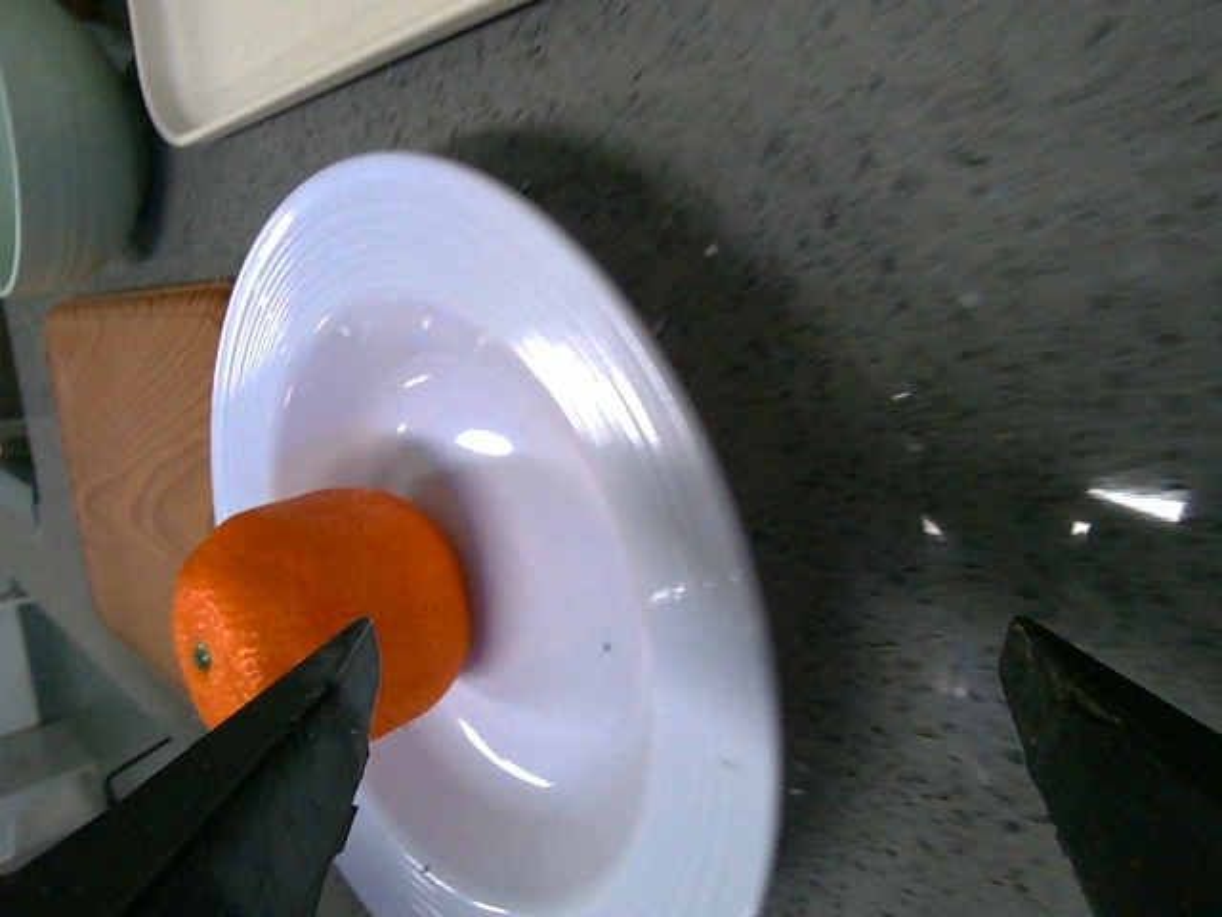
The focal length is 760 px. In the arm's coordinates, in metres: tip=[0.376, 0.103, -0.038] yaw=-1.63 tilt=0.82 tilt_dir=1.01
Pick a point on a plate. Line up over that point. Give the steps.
Plate: at (659, 449)
Where the gripper would land: (864, 554)
Gap right in the image ≈ -0.022 m
Gap up in the image ≈ 0.020 m
Image right, in the arm's axes = (cos(yaw), sin(yaw)) = (cos(-1.63), sin(-1.63)) = (-0.059, -0.998)
Image up, in the arm's axes = (-sin(yaw), cos(yaw)) = (0.998, -0.059)
Move = gap right × image right + gap up × image up = -0.022 × (-0.059, -0.998) + 0.020 × (0.998, -0.059) = (0.021, 0.021) m
Goal = tip + move = (0.376, 0.103) + (0.021, 0.021) = (0.397, 0.124) m
Distance to move = √(0.021² + 0.021²) = 0.030 m
Lined up to begin with (within 0.02 m)? 0.030 ≥ 0.02, so no
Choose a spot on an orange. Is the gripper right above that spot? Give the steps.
Orange: at (314, 595)
Where the gripper would land: (864, 554)
Gap right in the image ≈ -0.110 m
Gap up in the image ≈ -0.023 m
Image right, in the arm's axes = (cos(yaw), sin(yaw)) = (cos(-1.63), sin(-1.63)) = (-0.059, -0.998)
Image up, in the arm's axes = (-sin(yaw), cos(yaw)) = (0.998, -0.059)
Move = gap right × image right + gap up × image up = -0.110 × (-0.059, -0.998) + (-0.023) × (0.998, -0.059) = (-0.016, 0.111) m
Goal = tip + move = (0.376, 0.103) + (-0.016, 0.111) = (0.360, 0.214) m
Distance to move = √((-0.016)² + 0.111²) = 0.112 m
Lined up (within 0.02 m)? 0.112 ≥ 0.02, so no
